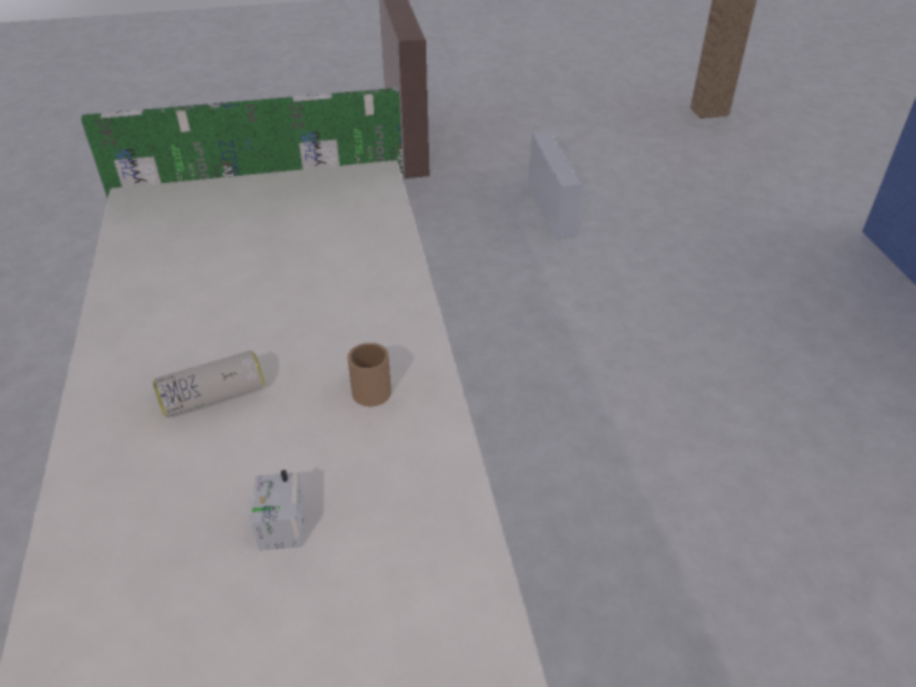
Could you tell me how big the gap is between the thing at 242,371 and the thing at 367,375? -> About 11.5 cm
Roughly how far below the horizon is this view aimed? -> About 42°
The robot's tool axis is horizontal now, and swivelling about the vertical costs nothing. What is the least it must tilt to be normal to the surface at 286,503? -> About 90°
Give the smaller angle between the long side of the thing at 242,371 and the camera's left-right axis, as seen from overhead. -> About 26°
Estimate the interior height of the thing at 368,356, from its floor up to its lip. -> About 5.9 cm
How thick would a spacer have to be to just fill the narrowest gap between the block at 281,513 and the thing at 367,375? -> About 16.4 cm
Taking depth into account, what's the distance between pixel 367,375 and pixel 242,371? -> About 16.7 cm
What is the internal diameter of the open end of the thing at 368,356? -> About 4.5 cm
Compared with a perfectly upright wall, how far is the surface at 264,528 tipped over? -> About 1°
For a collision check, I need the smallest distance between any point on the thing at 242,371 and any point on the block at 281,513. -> About 17.4 cm
